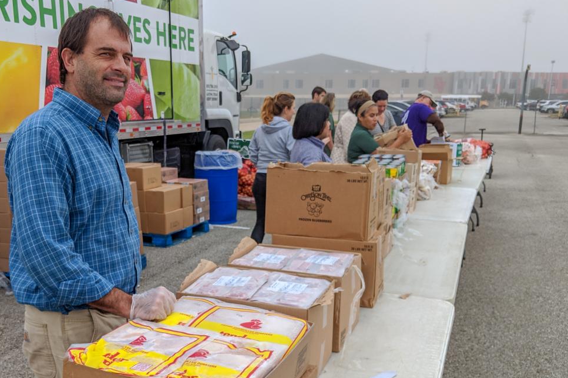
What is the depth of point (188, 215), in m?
6.688
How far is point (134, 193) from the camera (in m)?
5.605
